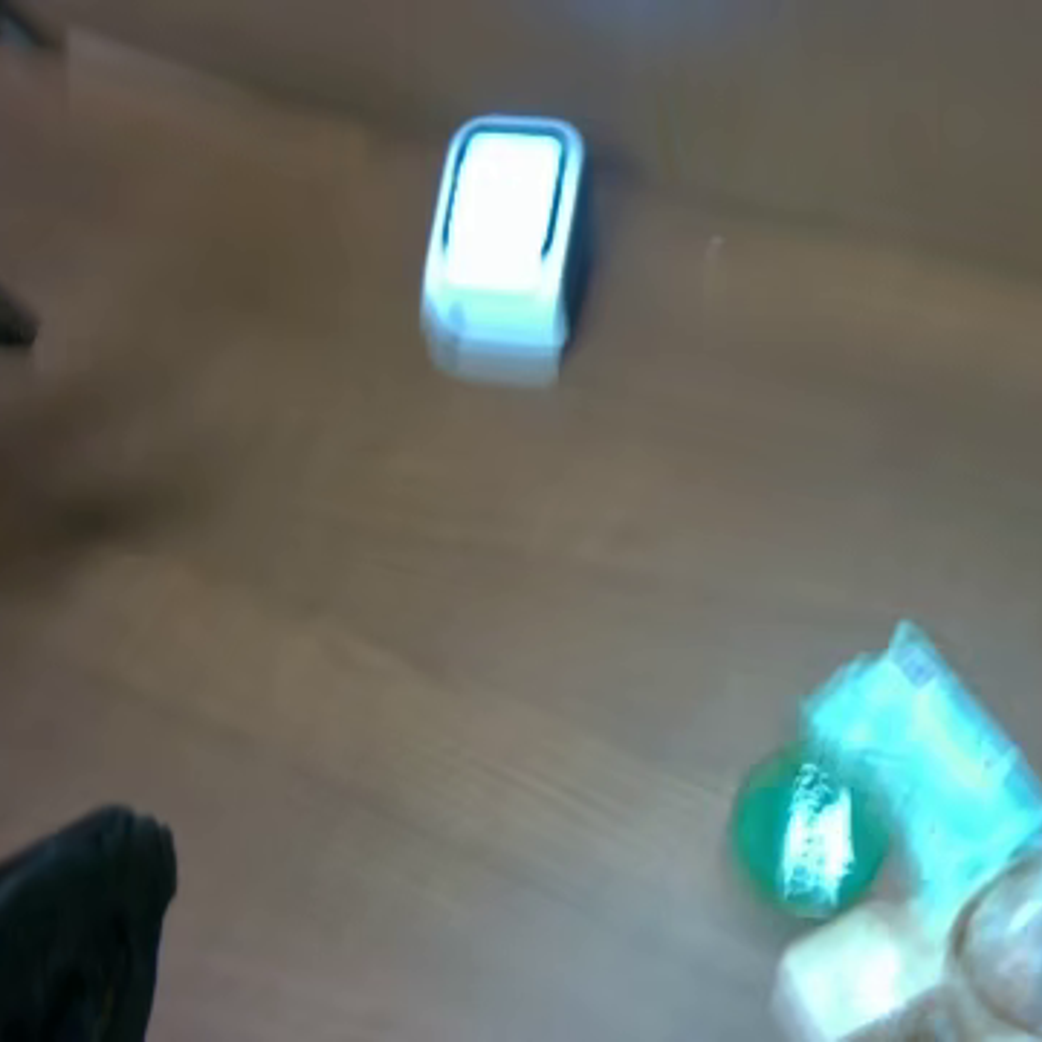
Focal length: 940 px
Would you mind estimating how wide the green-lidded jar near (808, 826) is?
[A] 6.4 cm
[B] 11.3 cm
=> [A]
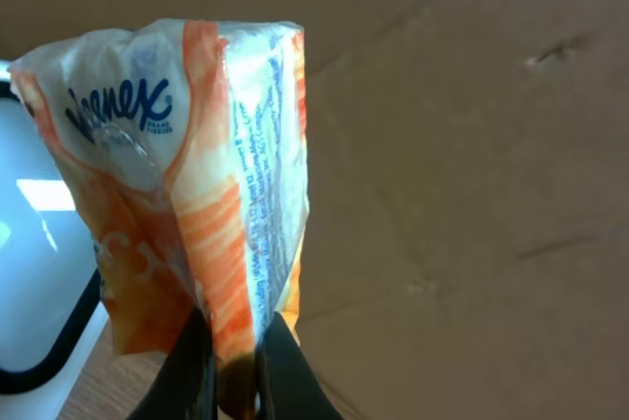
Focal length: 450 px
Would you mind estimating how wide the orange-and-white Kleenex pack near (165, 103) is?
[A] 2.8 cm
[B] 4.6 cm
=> [B]
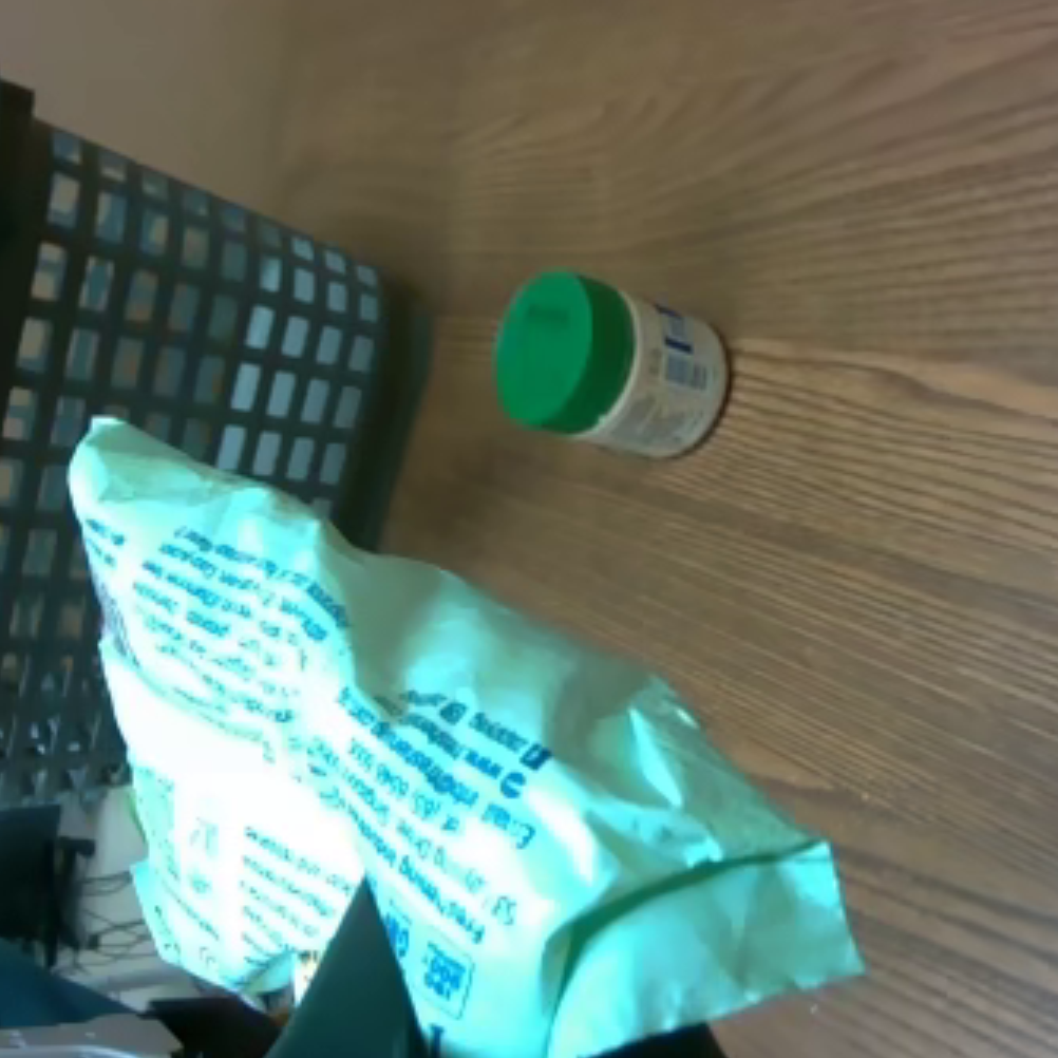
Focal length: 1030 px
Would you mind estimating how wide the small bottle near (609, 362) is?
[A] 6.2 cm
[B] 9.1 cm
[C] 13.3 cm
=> [A]
